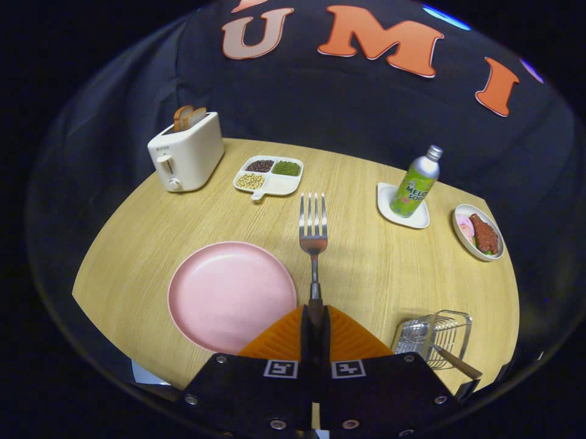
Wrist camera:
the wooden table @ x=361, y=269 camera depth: 12.8 inches
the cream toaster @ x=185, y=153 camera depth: 14.5 inches
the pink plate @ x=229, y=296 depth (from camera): 11.2 inches
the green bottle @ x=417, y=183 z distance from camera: 13.0 inches
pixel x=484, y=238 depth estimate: 12.4 inches
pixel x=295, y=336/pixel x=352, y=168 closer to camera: Pixel x=295, y=336
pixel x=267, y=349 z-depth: 3.2 inches
